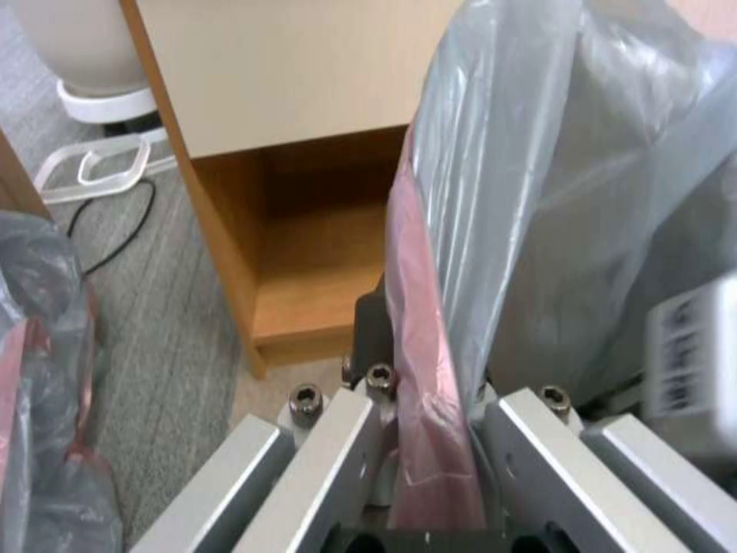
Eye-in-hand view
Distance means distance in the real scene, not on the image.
Prompt: Find the distance between the spot at (96, 468) and the spot at (176, 25). Answer in a sentence.
Response: distance from the spot at (96, 468) to the spot at (176, 25) is roughly 0.412 m

Prompt: how far away is the spot at (212, 250) from the spot at (181, 402)
Answer in a sentence.
Response: The Euclidean distance from the spot at (181, 402) to the spot at (212, 250) measures 0.225 m.

Prompt: Along the viewing direction, how far away is the spot at (199, 438)? Answer in a sentence.
Response: The spot at (199, 438) has a depth from the camera of 0.507 m.

Prompt: Tell me the distance from the viewpoint to the spot at (322, 69). Answer in a sentence.
Response: From the lens, the spot at (322, 69) is about 0.315 m away.

Prompt: the spot at (96, 468) or the spot at (176, 25) nearer to camera
Answer in a sentence.
Response: Of the spot at (96, 468) and the spot at (176, 25), the shallower in depth is the spot at (176, 25).

